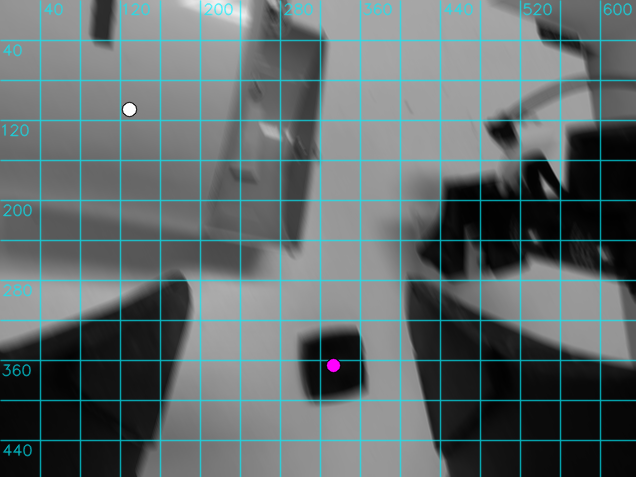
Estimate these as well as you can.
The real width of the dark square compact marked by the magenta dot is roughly 6.9 centimetres.
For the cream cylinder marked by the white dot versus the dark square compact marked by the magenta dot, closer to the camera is the cream cylinder.
